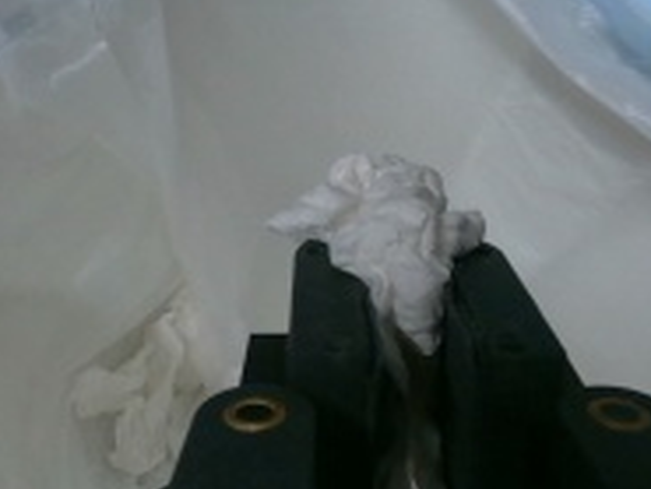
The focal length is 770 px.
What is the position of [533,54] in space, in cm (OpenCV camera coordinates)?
(4.7, -4.3, 17.1)

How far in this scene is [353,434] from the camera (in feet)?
0.256

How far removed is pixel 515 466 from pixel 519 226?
152 millimetres

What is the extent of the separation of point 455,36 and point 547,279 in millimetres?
78

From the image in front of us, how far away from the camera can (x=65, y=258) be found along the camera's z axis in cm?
24.9

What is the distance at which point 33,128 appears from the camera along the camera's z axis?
18.0cm

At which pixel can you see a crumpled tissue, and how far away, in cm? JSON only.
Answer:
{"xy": [388, 230], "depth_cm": 10.2}

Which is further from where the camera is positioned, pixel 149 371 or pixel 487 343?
pixel 149 371

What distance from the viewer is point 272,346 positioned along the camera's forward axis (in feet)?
0.303

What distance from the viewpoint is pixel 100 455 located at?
0.305 m

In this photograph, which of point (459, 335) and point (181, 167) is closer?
point (459, 335)

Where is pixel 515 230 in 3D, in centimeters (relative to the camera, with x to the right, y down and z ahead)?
(5.6, -0.4, 22.4)

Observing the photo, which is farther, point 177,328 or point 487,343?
point 177,328

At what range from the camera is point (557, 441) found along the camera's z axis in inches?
2.85

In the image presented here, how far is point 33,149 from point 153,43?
0.040 m

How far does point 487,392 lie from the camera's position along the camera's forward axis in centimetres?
7.6

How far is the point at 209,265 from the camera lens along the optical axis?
0.279 m

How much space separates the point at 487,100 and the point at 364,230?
10.8 cm
